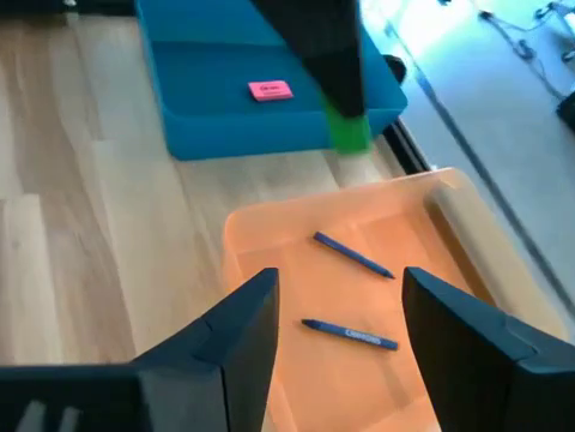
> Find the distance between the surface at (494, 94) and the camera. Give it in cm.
238.7 cm
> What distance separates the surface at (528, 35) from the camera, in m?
2.999 m
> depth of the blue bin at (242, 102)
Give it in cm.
44.2 cm
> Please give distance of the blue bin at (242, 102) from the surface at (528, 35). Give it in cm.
350.5 cm
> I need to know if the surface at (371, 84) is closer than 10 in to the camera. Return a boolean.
false
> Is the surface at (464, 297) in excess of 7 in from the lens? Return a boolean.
false
